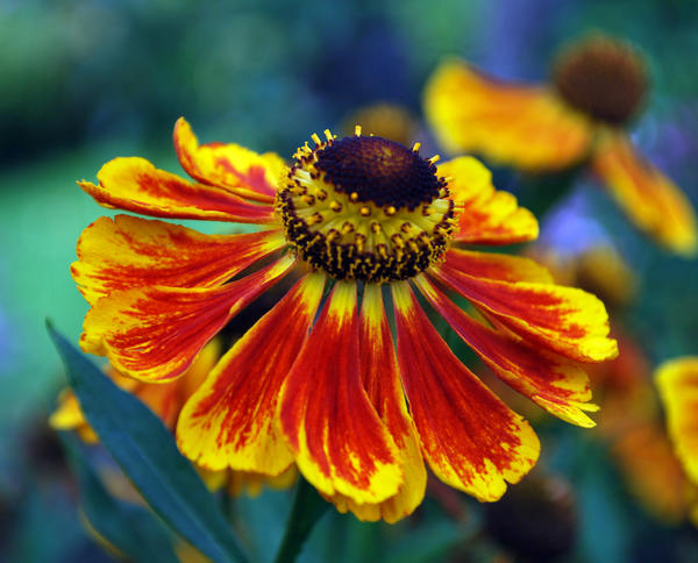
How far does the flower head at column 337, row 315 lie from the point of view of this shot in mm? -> About 125mm
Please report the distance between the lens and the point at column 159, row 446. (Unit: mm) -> About 118mm
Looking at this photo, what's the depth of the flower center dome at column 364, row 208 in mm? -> About 127mm
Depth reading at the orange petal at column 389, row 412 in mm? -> About 118mm
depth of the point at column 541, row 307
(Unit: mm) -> About 131mm
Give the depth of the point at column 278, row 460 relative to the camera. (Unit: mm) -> About 112mm
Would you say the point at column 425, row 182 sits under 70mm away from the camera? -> No
